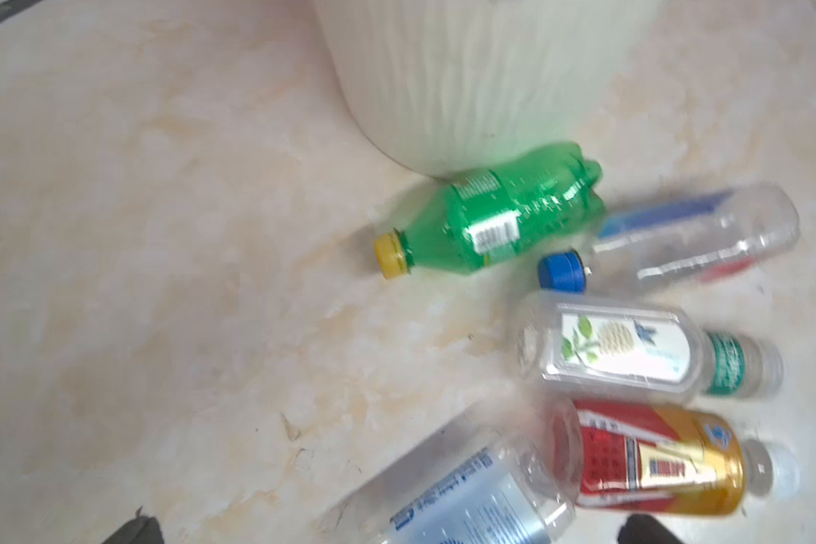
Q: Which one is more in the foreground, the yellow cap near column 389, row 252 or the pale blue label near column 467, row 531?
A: pale blue label
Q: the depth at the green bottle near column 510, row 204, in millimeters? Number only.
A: 318
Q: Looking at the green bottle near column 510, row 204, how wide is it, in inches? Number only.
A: 2.4
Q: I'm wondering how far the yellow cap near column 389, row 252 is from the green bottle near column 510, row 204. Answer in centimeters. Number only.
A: 8.4
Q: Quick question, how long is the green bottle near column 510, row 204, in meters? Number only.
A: 0.160
